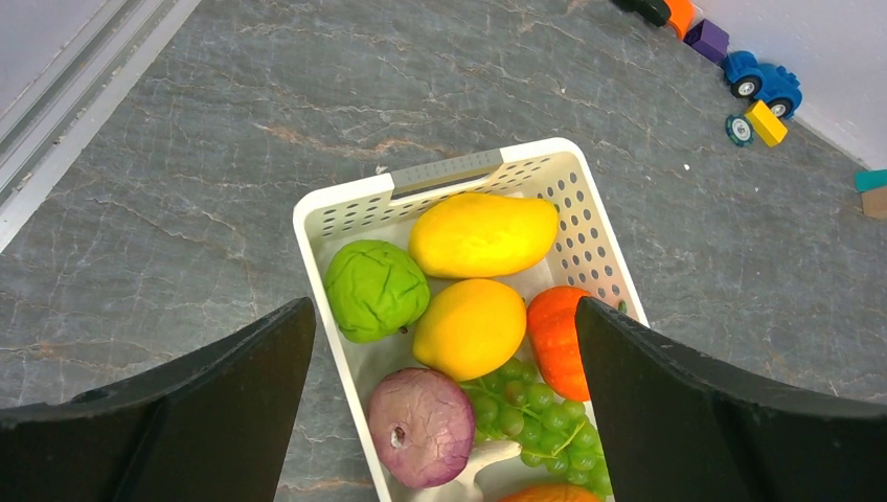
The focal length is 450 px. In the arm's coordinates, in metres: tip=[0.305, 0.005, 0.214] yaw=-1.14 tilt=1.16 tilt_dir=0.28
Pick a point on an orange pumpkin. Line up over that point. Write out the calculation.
Orange pumpkin: at (555, 302)
Going straight down, the gripper lands at: (374, 338)
Error right in the image ≈ 0.125 m
Error up in the image ≈ 0.025 m
Image right, in the arm's axes = (cos(yaw), sin(yaw)) = (cos(-1.14), sin(-1.14)) = (0.418, -0.909)
Image up, in the arm's axes = (-sin(yaw), cos(yaw)) = (0.909, 0.418)
Move = error right × image right + error up × image up = 0.125 × (0.418, -0.909) + 0.025 × (0.909, 0.418) = (0.075, -0.103) m
Target = tip + move = (0.305, 0.005) + (0.075, -0.103) = (0.380, -0.098) m
Distance to move = √(0.075² + (-0.103)²) = 0.127 m
Lined up to begin with (within 0.02 m)? 0.127 ≥ 0.02, so no
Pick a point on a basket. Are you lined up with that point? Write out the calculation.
Basket: at (370, 208)
Going straight down, the gripper lands at: (374, 338)
Error right in the image ≈ -0.006 m
Error up in the image ≈ 0.085 m
Image right, in the arm's axes = (cos(yaw), sin(yaw)) = (cos(-1.14), sin(-1.14)) = (0.418, -0.909)
Image up, in the arm's axes = (-sin(yaw), cos(yaw)) = (0.909, 0.418)
Move = error right × image right + error up × image up = -0.006 × (0.418, -0.909) + 0.085 × (0.909, 0.418) = (0.075, 0.041) m
Target = tip + move = (0.305, 0.005) + (0.075, 0.041) = (0.380, 0.046) m
Distance to move = √(0.075² + 0.041²) = 0.085 m
Lined up (within 0.02 m)? 0.085 ≥ 0.02, so no
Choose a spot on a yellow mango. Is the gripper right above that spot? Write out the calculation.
Yellow mango: at (484, 234)
Going straight down, the gripper lands at: (374, 338)
Error right in the image ≈ 0.074 m
Error up in the image ≈ 0.073 m
Image right, in the arm's axes = (cos(yaw), sin(yaw)) = (cos(-1.14), sin(-1.14)) = (0.418, -0.909)
Image up, in the arm's axes = (-sin(yaw), cos(yaw)) = (0.909, 0.418)
Move = error right × image right + error up × image up = 0.074 × (0.418, -0.909) + 0.073 × (0.909, 0.418) = (0.097, -0.037) m
Target = tip + move = (0.305, 0.005) + (0.097, -0.037) = (0.402, -0.032) m
Distance to move = √(0.097² + (-0.037)²) = 0.104 m
Lined up (within 0.02 m)? 0.104 ≥ 0.02, so no
